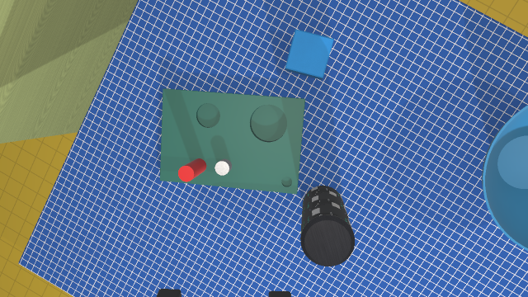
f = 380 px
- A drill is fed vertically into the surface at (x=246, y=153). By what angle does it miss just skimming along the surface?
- ~90 degrees.
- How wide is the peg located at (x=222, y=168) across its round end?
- ~2 cm.
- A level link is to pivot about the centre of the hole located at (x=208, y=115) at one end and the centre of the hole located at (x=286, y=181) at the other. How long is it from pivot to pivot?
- ~13 cm.
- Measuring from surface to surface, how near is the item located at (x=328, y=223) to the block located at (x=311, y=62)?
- ~14 cm.
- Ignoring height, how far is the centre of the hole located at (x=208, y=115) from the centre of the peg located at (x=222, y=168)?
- ~7 cm.
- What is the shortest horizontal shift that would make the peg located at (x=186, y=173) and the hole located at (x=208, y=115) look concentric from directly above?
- ~7 cm.
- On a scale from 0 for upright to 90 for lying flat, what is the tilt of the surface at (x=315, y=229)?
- ~89 degrees.
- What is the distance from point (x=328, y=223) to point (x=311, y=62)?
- ~18 cm.
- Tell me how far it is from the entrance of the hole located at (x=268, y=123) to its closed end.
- ~1 cm.
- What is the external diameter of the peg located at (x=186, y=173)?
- ~2 cm.
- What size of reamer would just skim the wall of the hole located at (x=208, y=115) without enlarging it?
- ~3 cm.
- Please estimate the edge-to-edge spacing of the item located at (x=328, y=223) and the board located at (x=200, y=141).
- ~1 cm.
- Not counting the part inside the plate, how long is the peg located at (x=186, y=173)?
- ~5 cm.
